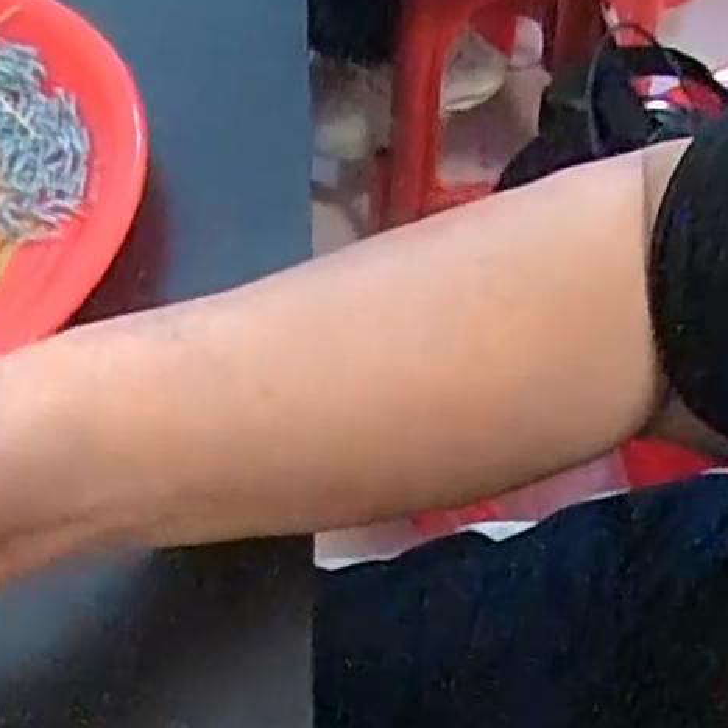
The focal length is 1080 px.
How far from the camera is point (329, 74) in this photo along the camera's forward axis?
1.262 m

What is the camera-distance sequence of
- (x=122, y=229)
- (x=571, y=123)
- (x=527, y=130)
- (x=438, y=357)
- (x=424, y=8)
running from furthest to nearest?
(x=527, y=130) > (x=424, y=8) > (x=571, y=123) > (x=122, y=229) > (x=438, y=357)

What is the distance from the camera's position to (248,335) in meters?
0.266

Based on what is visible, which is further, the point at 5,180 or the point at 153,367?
the point at 5,180

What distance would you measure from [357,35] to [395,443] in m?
0.995

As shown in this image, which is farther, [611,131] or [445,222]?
[611,131]

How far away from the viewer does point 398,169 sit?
1378 mm

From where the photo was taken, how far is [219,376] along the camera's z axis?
0.835ft

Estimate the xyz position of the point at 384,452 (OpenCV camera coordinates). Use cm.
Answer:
(0.5, 2.4, 28.4)

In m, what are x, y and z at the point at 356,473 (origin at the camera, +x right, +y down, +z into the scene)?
(-0.002, 0.029, 0.282)

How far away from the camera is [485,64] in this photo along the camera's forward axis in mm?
1250

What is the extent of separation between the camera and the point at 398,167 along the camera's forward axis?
4.514 feet

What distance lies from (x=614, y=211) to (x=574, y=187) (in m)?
0.015

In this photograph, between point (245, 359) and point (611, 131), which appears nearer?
point (245, 359)

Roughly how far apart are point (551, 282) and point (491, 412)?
0.043 meters

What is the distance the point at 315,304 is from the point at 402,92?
104.0 centimetres

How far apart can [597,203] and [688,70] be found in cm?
53.5

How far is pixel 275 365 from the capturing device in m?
0.264

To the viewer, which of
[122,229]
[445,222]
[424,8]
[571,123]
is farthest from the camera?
[424,8]

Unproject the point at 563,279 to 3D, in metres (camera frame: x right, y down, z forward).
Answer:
(0.057, -0.023, 0.315)

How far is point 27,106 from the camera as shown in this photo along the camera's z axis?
0.409m

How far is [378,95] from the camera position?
50.09 inches

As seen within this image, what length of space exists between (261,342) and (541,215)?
10.7 cm
